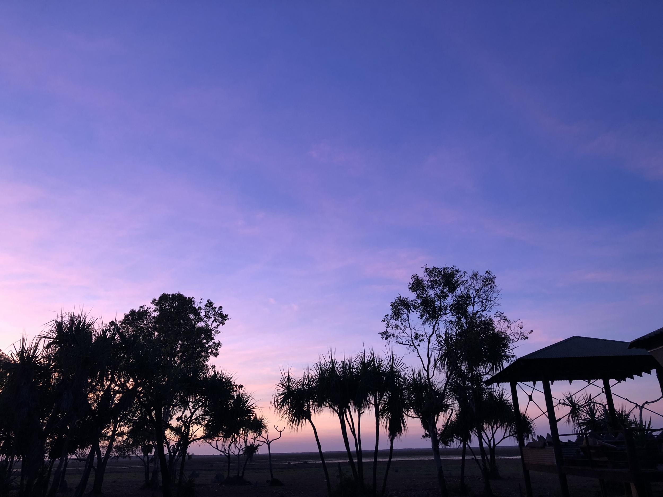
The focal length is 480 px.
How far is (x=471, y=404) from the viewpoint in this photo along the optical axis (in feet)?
82.3

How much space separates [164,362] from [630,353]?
1944 cm

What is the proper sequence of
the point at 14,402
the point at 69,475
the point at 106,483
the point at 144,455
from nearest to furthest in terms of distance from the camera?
the point at 14,402 < the point at 144,455 < the point at 106,483 < the point at 69,475

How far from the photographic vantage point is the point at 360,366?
24.3 metres

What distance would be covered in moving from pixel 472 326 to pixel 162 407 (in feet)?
54.1

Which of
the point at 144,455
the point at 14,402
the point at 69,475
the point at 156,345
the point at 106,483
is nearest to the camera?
the point at 14,402

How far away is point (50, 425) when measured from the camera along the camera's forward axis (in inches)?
739

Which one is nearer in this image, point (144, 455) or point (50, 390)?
point (50, 390)

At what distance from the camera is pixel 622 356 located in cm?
1647

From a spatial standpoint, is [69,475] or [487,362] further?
[69,475]

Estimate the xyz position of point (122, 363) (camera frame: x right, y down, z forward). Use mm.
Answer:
(-9171, 5061, 21266)

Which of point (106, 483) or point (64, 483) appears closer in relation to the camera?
point (64, 483)

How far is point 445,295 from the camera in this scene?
27.6 meters

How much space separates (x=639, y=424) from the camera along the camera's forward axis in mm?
15875

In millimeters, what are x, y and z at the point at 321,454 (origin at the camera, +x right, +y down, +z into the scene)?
(-561, 11058, 25922)

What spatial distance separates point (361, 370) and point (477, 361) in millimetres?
6165

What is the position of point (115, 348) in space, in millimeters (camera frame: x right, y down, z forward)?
(-9702, 4484, 21750)

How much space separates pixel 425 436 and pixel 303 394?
10.6 m

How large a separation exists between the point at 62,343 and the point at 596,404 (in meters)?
22.2

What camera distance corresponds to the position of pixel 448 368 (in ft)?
83.4

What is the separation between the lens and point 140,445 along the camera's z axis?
109 ft

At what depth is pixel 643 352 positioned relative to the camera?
16422 millimetres

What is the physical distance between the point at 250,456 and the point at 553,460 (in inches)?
1249
